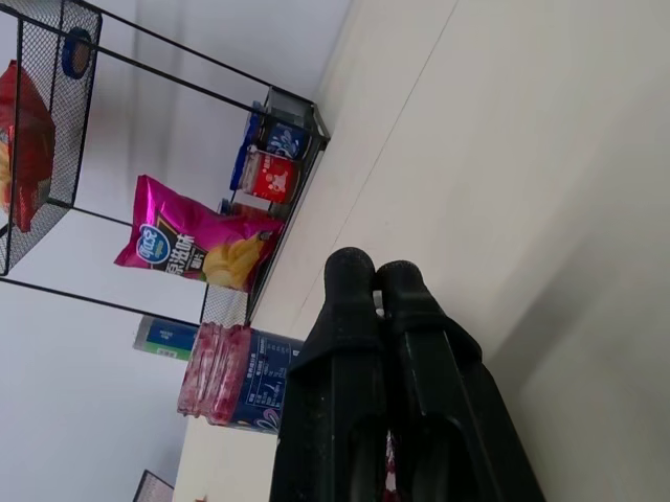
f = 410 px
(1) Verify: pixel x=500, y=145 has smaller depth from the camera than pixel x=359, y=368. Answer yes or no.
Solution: No
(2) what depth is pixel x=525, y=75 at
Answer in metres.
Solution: Around 0.158 m
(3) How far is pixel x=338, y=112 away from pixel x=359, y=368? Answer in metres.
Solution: Around 0.418 m
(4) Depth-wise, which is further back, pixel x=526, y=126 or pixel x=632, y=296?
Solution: Pixel x=526, y=126
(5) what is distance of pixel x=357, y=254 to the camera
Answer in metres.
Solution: Around 0.097 m
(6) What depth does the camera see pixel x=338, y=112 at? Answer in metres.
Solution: Around 0.443 m
